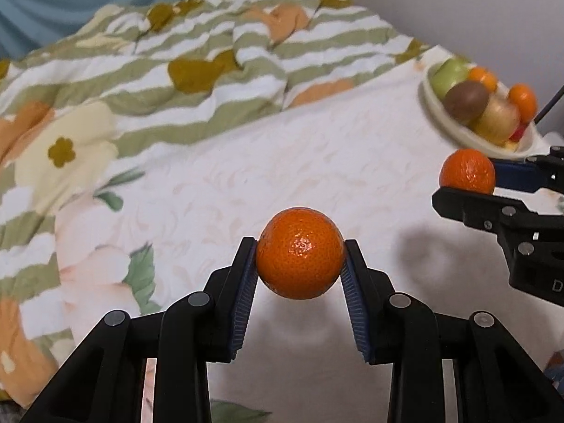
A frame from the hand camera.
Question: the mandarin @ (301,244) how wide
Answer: 3.2 cm

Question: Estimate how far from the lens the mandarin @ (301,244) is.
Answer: 9.7 cm

